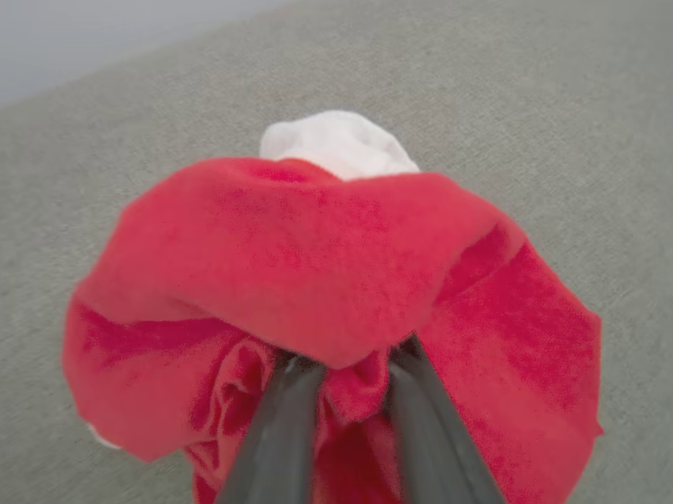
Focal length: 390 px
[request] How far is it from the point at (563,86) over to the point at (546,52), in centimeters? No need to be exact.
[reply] 4 cm
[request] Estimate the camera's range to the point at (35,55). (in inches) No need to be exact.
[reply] 14 in
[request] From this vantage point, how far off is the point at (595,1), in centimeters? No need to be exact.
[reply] 35 cm
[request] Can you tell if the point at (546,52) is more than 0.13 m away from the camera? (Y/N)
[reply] Y
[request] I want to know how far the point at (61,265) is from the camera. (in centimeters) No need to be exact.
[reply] 20 cm
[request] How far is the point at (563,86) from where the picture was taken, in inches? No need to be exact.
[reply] 11 in
